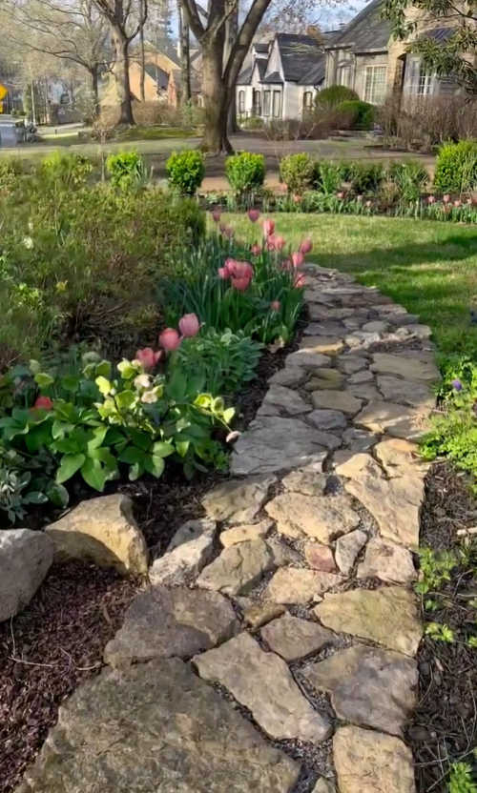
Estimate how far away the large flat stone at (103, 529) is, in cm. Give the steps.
Endpoints: (45, 531), (141, 531)
Physical size ~ 30.8 cm
Size in the image = 141 - 45 = 96 px
Focal length ~ 700 px
Distance from the camera = focal length * physical size / size in the image = 700 * 30.8 / 96 = 224.6 cm
